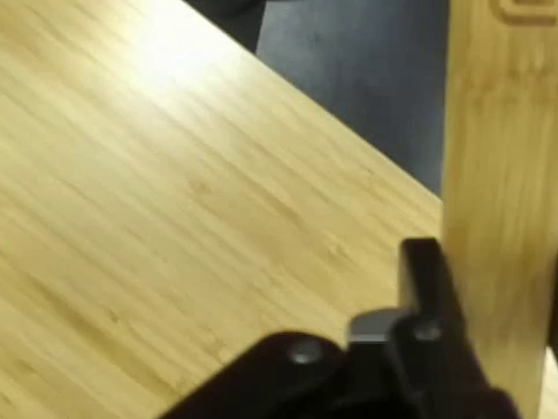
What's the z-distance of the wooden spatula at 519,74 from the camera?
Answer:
14.0 centimeters
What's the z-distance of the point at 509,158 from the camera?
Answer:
14.7 centimeters
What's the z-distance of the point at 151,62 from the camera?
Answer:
36.4 centimeters
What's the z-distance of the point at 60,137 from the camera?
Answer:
36.6 centimeters
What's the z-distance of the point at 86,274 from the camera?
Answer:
36.3 centimeters
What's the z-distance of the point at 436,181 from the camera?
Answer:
43.9 centimeters
